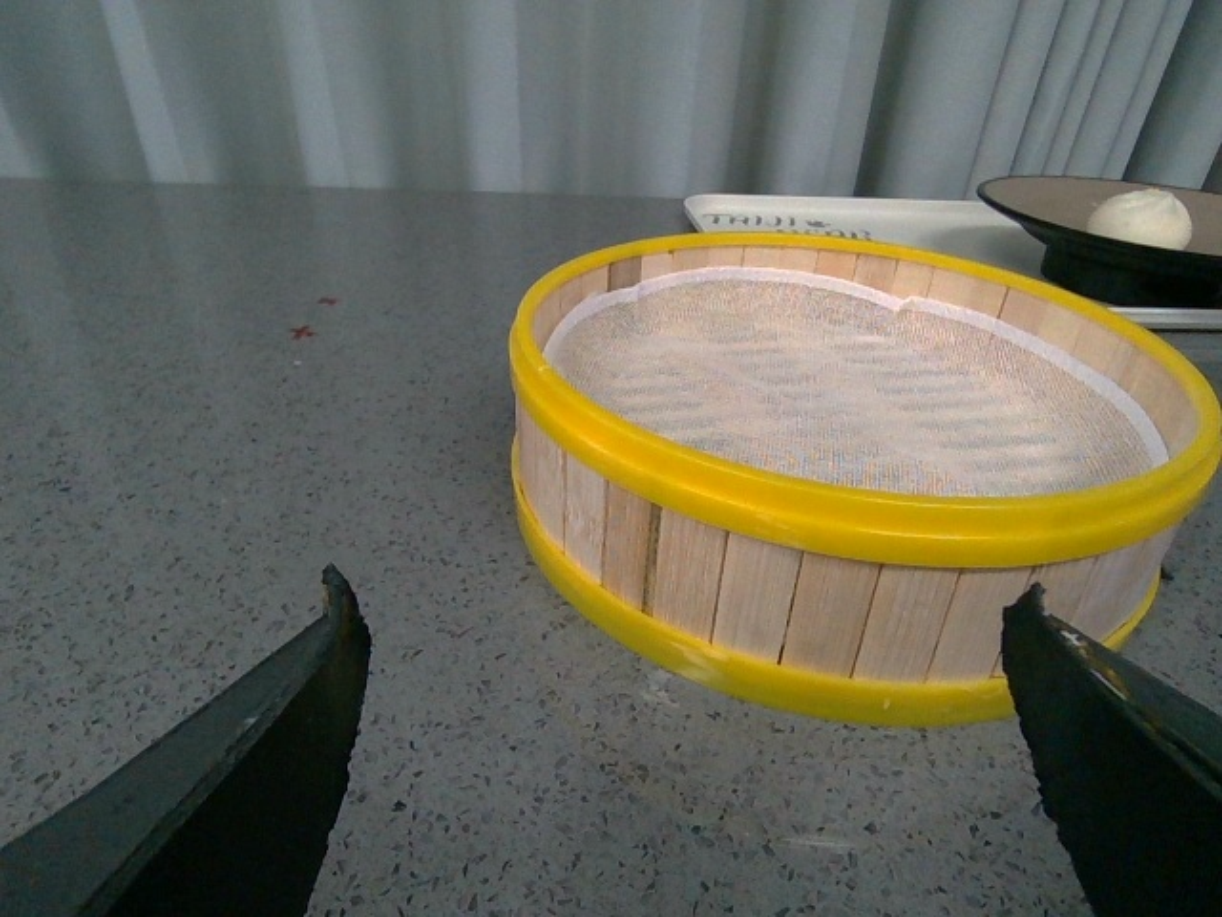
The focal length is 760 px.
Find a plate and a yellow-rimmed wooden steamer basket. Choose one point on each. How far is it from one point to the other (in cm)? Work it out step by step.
Plate: pixel (1104, 268), depth ≈ 48.9 cm
Yellow-rimmed wooden steamer basket: pixel (795, 593), depth ≈ 18.0 cm
Difference in the image plane ≈ 31.9 cm
Depth difference = 48.9 − 18.0 = 30.9 cm
Straight-line distance = √(difference in the image plane² + depth difference²) = √(31.9² + 30.9²) = 44.4 cm
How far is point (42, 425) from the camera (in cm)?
30.9
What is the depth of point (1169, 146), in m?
0.71
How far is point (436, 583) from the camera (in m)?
0.24
